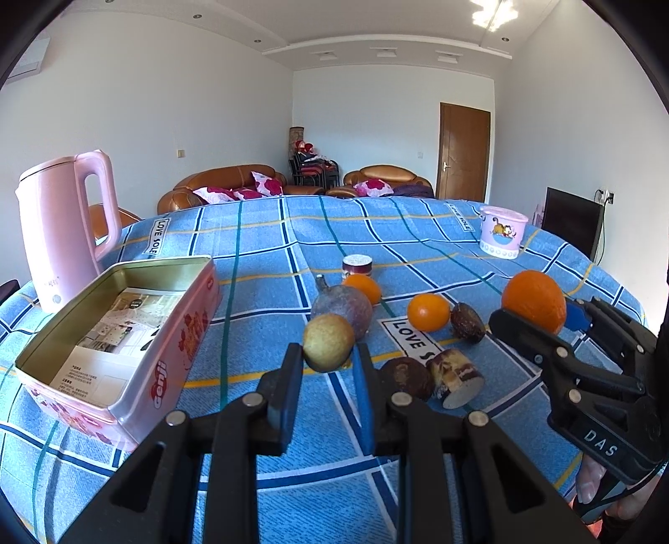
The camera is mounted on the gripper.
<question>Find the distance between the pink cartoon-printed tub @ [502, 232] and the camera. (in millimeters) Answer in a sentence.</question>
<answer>The z-distance from the camera to the pink cartoon-printed tub @ [502, 232] is 377 mm.</answer>
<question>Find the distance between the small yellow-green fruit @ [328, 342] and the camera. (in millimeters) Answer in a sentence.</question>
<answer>The z-distance from the camera to the small yellow-green fruit @ [328, 342] is 113 mm.</answer>
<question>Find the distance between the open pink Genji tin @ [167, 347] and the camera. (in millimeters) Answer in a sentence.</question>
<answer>The z-distance from the camera to the open pink Genji tin @ [167, 347] is 142 mm.</answer>
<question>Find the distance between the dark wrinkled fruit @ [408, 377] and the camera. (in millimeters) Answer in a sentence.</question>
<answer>The z-distance from the camera to the dark wrinkled fruit @ [408, 377] is 142 mm.</answer>
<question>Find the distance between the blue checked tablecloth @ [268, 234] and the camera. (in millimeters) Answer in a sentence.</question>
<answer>The z-distance from the camera to the blue checked tablecloth @ [268, 234] is 407 mm.</answer>
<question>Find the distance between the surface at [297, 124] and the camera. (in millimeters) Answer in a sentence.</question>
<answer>The z-distance from the camera to the surface at [297, 124] is 3987 mm.</answer>
